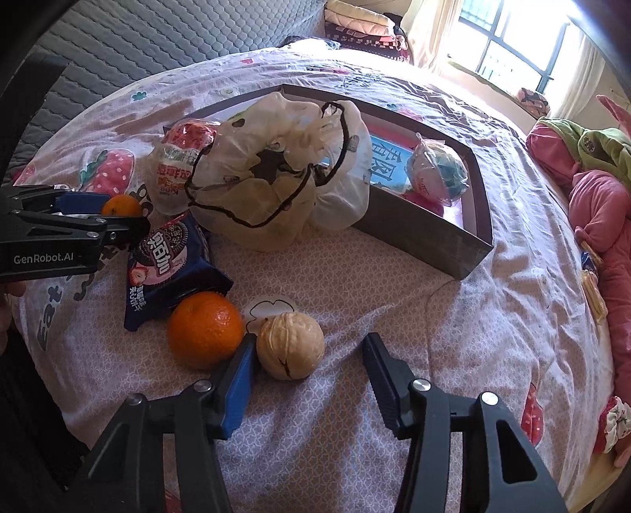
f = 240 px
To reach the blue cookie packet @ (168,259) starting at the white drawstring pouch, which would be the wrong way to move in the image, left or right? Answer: right
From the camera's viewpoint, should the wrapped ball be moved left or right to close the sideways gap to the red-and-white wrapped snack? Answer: left
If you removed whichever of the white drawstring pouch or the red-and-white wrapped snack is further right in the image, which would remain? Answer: the red-and-white wrapped snack
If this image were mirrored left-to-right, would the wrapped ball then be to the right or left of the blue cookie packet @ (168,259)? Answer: left
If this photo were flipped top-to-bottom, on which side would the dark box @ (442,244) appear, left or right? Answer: right
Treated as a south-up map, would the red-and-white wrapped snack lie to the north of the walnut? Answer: no
